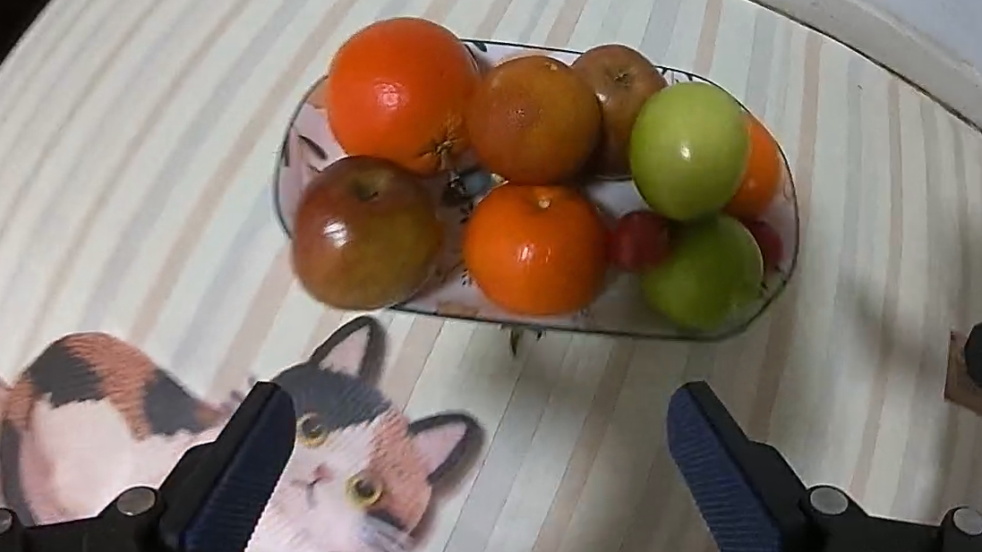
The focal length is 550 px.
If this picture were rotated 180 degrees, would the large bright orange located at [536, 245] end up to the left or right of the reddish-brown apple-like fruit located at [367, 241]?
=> Left
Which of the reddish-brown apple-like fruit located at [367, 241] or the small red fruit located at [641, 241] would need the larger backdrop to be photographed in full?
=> The reddish-brown apple-like fruit
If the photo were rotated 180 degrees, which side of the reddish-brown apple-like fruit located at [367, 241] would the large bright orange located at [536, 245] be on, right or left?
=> Left
